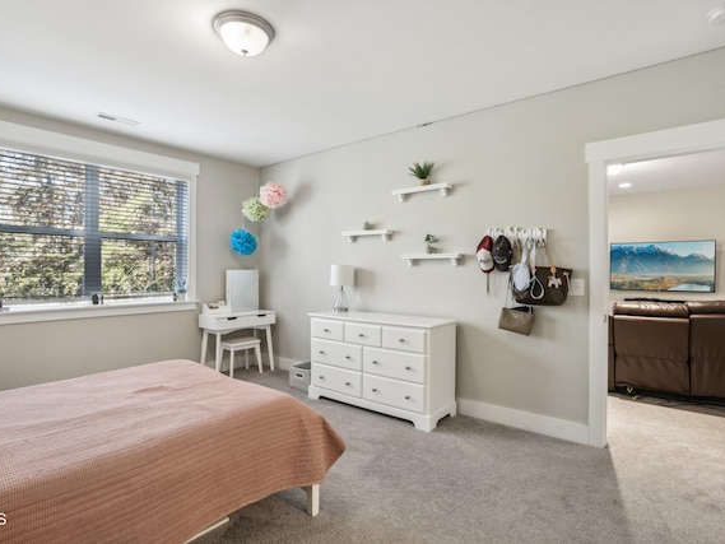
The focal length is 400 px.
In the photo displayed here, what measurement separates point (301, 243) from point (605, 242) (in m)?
3.05

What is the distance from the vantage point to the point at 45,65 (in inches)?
101

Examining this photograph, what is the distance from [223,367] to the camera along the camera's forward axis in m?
4.64

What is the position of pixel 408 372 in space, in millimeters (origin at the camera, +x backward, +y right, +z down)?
(-3053, 358, 779)

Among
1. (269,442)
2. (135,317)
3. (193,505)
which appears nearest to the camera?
(193,505)

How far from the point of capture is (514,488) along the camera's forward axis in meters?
2.18

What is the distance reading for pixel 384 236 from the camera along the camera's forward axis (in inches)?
149

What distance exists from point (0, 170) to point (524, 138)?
415 cm

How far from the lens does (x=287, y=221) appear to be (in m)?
4.72

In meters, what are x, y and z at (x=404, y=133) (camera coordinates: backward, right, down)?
(-3.66, 0.39, -1.29)

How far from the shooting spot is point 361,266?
402cm

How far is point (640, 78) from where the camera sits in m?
2.53

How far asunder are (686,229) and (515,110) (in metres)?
4.48

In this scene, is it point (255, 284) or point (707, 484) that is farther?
point (255, 284)

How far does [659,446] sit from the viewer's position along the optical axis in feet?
8.77

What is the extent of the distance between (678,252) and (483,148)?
14.8ft

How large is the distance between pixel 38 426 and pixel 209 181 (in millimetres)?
3377

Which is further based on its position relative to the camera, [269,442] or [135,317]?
[135,317]

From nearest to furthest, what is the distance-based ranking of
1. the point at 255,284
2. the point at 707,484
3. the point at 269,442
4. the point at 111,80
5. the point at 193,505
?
the point at 193,505 → the point at 269,442 → the point at 707,484 → the point at 111,80 → the point at 255,284

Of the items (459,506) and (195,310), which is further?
(195,310)

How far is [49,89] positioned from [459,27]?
2.87 metres

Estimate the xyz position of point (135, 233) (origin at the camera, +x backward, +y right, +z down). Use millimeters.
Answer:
(-4049, -2283, -385)

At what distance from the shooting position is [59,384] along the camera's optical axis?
87.6 inches
